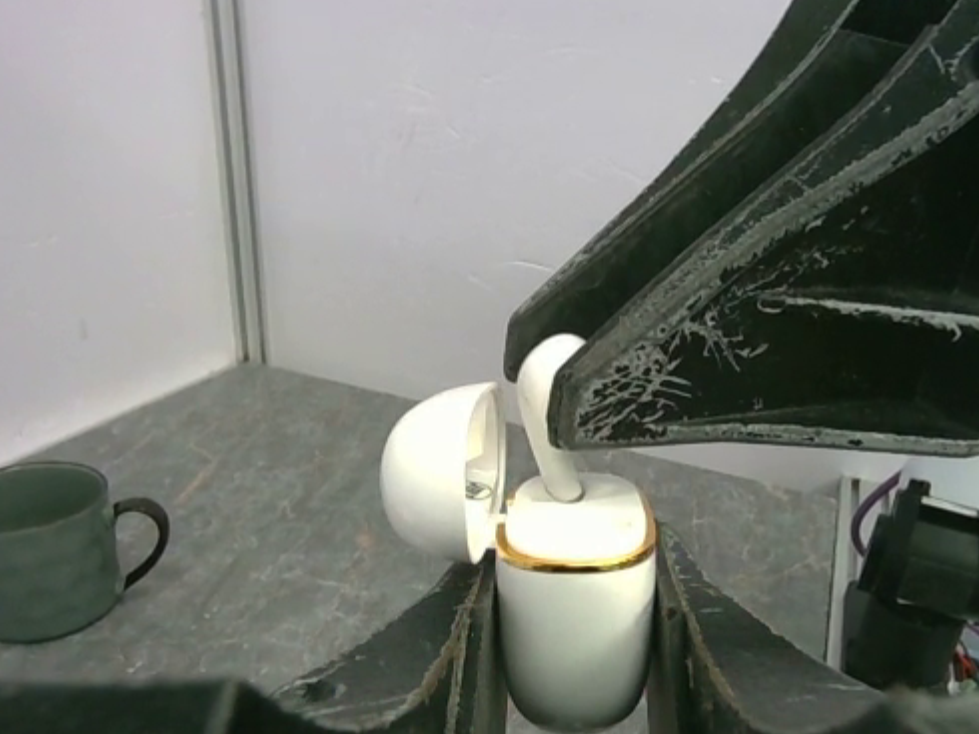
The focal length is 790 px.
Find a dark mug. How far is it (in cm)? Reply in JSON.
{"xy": [40, 551], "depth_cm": 46.6}
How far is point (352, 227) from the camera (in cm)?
88.2
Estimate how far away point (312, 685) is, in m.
0.078
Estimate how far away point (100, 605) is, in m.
0.513
